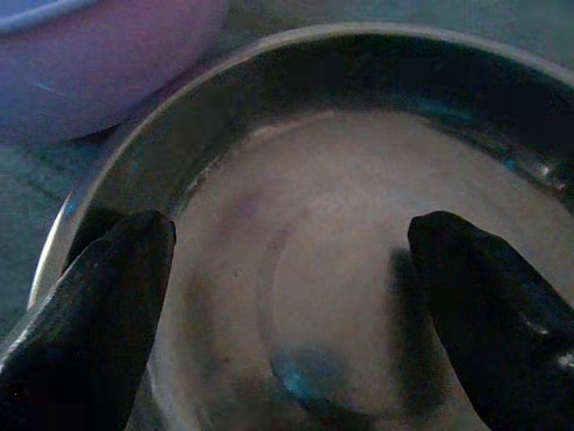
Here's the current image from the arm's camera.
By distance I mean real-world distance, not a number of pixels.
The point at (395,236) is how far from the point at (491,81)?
2.3 inches
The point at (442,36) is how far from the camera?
It's roughly 4.4 inches from the lens.
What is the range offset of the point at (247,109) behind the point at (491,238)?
The point at (247,109) is 1.7 inches farther back.
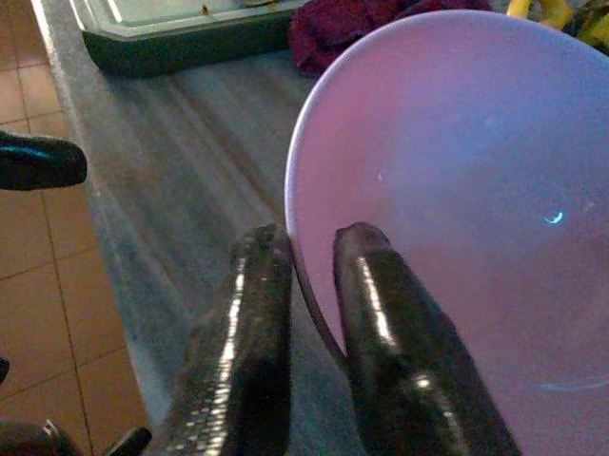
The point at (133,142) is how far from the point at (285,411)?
6.6 inches
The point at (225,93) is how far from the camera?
It's roughly 8.5 inches from the lens.
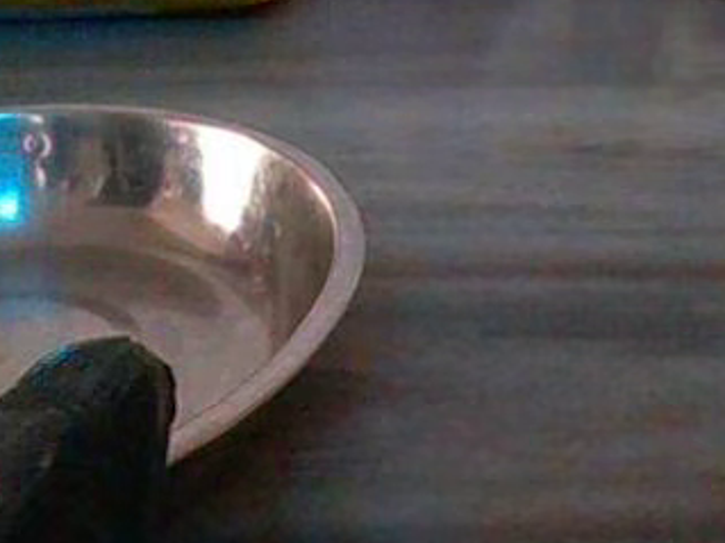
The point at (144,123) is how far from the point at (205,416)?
4.1 inches
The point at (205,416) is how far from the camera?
It's roughly 4.7 inches from the lens.
